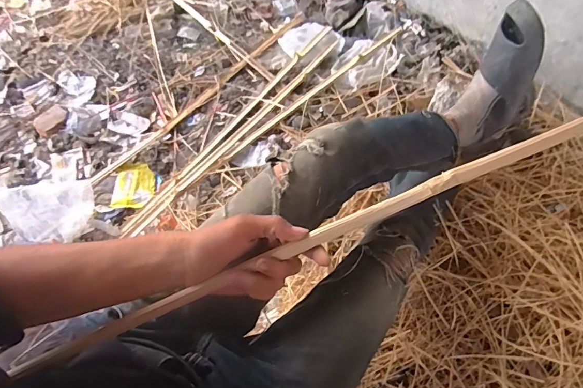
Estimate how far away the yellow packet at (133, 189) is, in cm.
108.3
